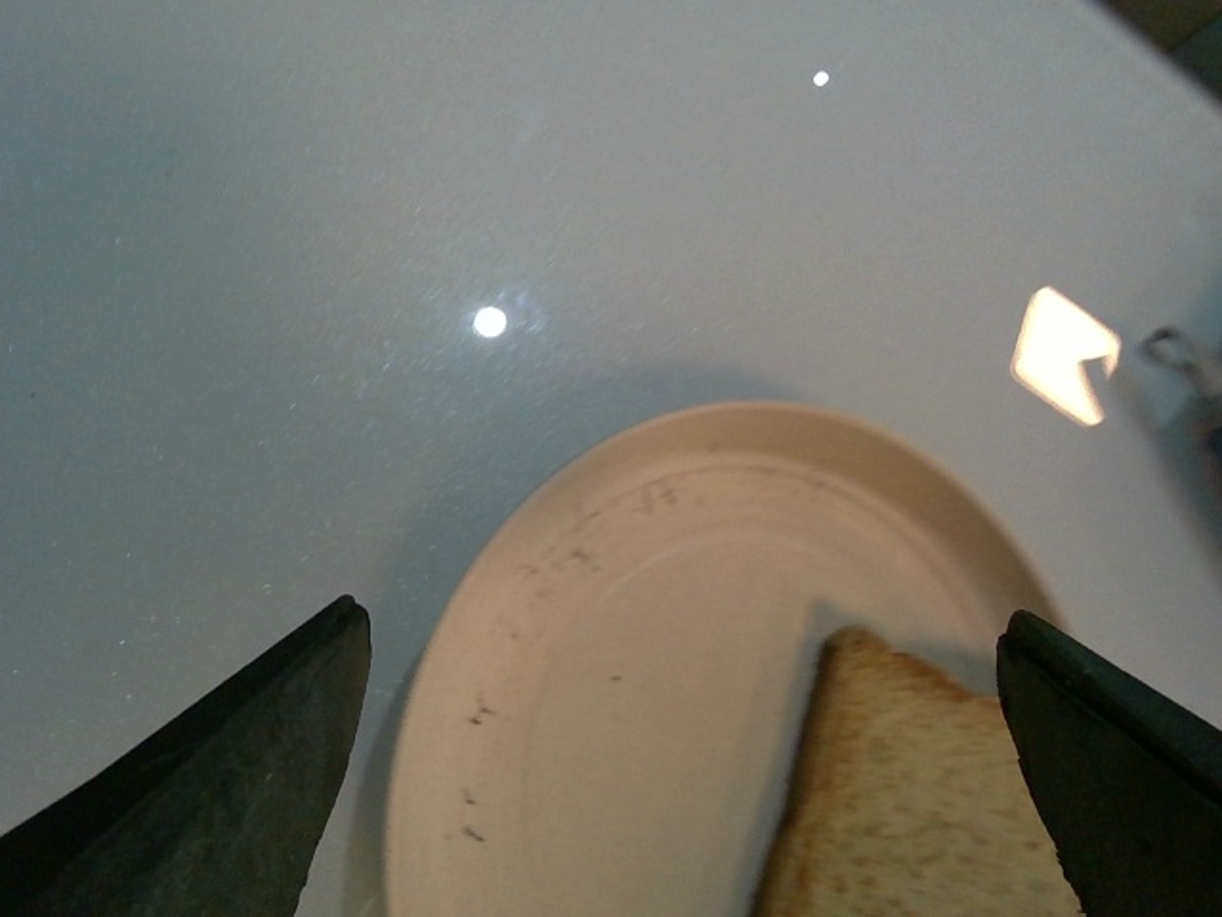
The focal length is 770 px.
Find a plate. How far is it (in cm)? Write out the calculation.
Position in the image: (611, 652)
Edges: (509, 517), (778, 813)
Apparent size = sqrt((778 - 509)**2 + (813 - 517)**2) = 400 px
Physical size ~ 12.0 cm
Depth = focal length * physical size / apparent size = 770 * 12.0 / 400 = 23.1 cm
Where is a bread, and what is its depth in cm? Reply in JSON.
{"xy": [917, 805], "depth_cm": 21.5}
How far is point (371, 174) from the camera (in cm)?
24.8
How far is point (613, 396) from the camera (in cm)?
25.5
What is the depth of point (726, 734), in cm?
23.0
